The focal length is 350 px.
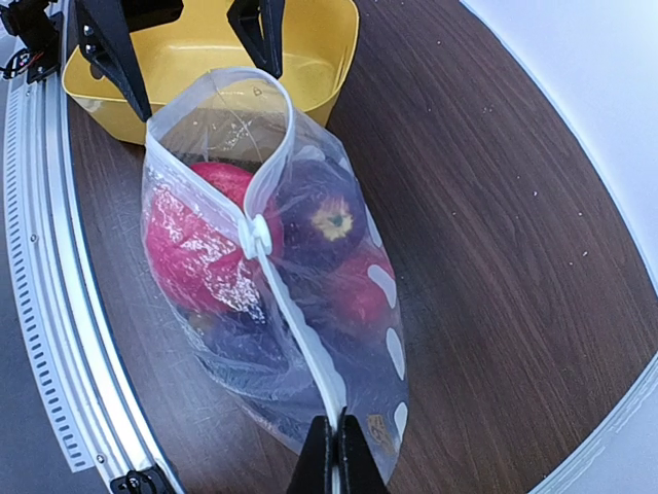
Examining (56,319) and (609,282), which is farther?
(609,282)

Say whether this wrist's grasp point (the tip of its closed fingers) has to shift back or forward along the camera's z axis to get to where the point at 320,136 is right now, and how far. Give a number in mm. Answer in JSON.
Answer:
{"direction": "forward", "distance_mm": 100}

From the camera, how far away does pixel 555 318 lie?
0.365m

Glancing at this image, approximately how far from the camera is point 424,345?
0.343 metres

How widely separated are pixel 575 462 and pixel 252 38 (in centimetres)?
58.1

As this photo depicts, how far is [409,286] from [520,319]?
5.69 inches

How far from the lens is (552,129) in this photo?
0.451 meters

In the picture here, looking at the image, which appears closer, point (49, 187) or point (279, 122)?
point (279, 122)

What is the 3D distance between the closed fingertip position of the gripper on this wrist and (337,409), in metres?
0.012

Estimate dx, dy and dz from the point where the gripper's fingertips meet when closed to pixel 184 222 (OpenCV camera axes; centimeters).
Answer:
(-6.5, -6.4, 4.6)

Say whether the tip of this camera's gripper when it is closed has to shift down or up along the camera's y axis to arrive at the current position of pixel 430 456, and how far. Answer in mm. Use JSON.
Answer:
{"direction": "down", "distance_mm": 166}

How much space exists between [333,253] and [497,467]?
33.9 cm

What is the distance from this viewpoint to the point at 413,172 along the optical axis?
398 millimetres

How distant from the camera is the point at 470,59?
47.1 cm

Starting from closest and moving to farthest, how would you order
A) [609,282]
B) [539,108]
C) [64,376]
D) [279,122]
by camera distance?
[279,122]
[64,376]
[609,282]
[539,108]

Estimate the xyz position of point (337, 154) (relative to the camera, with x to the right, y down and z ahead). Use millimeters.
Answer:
(2, -52, 198)

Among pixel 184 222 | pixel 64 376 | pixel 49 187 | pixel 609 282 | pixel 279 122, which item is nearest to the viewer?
pixel 184 222

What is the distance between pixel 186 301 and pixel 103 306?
25.9cm

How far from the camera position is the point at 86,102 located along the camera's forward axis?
276 mm

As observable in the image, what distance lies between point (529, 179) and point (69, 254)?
59.1 centimetres

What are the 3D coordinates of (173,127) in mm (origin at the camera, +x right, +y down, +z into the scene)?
(-84, -62, 163)

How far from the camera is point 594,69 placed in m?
0.385

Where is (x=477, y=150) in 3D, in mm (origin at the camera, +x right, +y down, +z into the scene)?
(187, -123, 418)

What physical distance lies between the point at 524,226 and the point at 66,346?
22.25 inches

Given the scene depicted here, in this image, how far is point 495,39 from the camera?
49.9 centimetres

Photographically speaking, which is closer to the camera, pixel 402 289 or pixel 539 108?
pixel 402 289

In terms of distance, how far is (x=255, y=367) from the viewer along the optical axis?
5.66 inches
